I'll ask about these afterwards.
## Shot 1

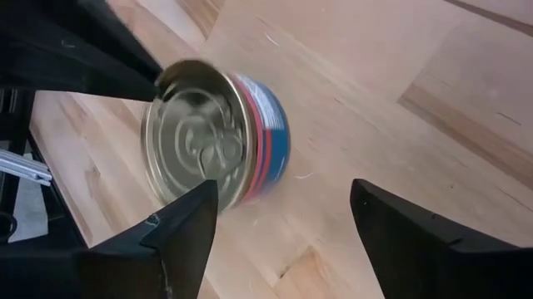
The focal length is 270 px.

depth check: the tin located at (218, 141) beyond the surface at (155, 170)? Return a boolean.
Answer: False
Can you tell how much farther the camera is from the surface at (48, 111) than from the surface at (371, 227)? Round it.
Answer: Looks like 28 cm.
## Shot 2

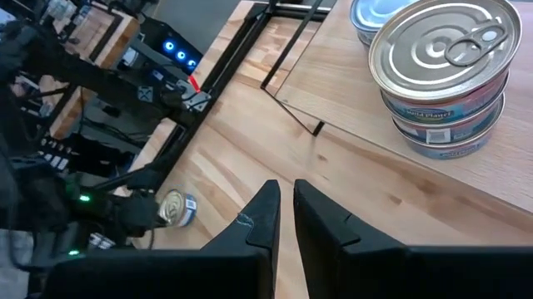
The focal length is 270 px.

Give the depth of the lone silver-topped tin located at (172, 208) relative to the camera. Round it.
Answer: About 63 cm from the camera.
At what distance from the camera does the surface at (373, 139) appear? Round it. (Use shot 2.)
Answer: I'd estimate 31 cm.
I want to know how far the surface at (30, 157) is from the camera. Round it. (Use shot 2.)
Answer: I'd say 39 cm.
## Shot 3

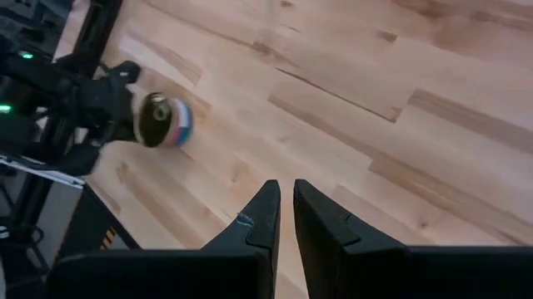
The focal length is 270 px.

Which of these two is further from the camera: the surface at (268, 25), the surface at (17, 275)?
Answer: The surface at (17, 275), by depth.
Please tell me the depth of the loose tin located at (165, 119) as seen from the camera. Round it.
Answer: Its depth is about 41 cm.
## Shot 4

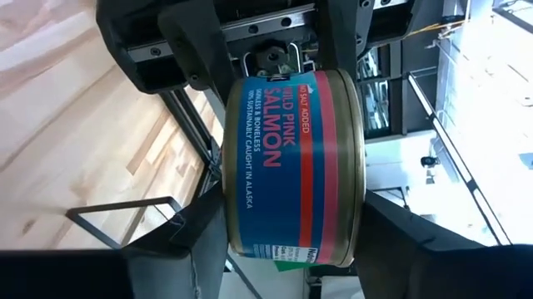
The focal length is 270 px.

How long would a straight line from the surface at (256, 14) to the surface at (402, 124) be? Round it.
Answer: Best guess: 564 cm.
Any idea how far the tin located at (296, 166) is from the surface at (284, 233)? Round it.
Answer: 2 cm or so.
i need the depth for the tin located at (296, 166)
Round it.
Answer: Close to 9 cm.
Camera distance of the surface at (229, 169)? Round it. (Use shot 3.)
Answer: I'd say 39 cm.
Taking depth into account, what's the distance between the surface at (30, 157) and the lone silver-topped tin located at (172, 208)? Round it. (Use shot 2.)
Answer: Looks like 29 cm.
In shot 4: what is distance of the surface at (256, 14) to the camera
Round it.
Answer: 16 cm from the camera.
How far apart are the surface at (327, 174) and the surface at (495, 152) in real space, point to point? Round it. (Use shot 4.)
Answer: Estimated: 470 cm.
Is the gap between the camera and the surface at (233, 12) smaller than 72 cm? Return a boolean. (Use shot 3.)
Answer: True
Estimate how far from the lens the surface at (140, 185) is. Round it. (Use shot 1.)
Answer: Approximately 25 cm.
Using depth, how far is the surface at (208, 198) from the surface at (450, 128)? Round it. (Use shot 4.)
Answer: They're about 540 cm apart.
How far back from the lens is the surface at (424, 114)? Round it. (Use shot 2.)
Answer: About 19 cm.
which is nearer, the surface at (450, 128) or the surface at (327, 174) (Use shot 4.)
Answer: The nearer one is the surface at (327, 174).
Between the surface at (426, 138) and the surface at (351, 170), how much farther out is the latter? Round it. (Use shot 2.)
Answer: The surface at (351, 170) sits 23 cm further back.
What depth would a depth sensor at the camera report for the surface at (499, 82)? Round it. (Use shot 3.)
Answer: 25 cm, roughly.
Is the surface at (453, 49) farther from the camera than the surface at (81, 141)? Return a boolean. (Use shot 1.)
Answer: False
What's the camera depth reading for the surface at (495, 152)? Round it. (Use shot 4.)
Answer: Maybe 363 cm.
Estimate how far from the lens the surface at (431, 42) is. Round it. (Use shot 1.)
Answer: Its depth is about 12 cm.
